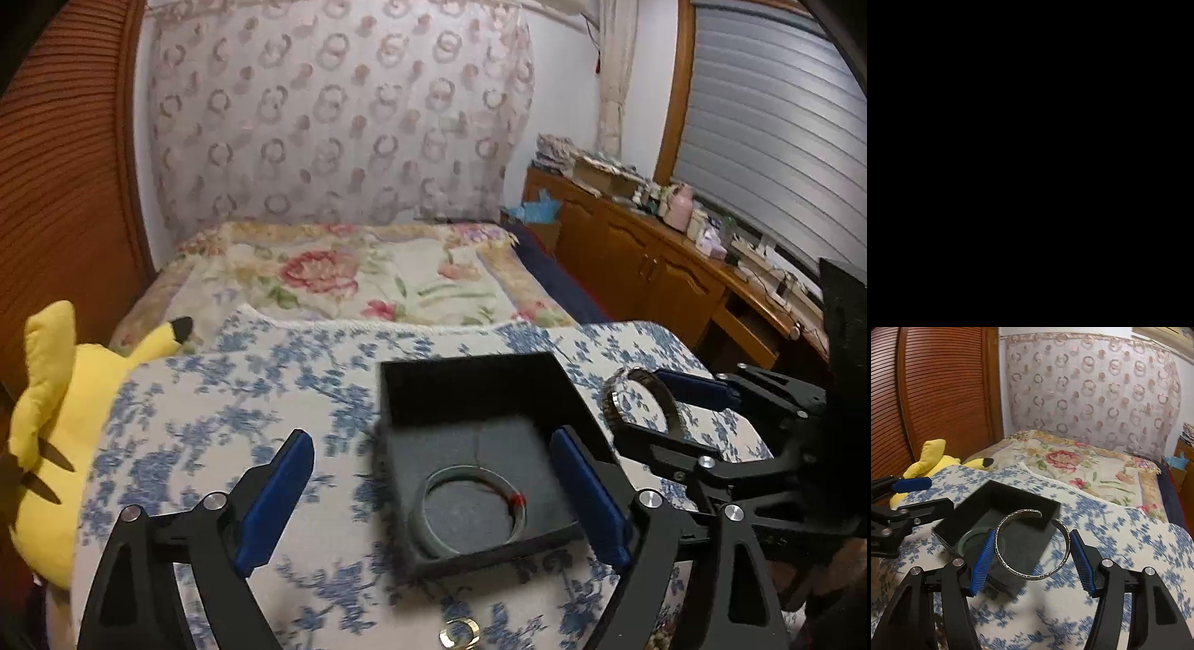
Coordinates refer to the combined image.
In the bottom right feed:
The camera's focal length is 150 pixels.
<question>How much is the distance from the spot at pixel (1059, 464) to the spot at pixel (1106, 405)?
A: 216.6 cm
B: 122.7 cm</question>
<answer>B</answer>
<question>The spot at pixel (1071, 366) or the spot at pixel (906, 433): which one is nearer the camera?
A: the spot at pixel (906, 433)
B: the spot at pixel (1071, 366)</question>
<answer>A</answer>
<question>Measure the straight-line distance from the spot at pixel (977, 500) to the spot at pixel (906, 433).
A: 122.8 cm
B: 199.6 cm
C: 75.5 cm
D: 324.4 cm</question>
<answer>C</answer>
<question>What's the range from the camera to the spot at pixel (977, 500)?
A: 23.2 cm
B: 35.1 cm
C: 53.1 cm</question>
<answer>A</answer>
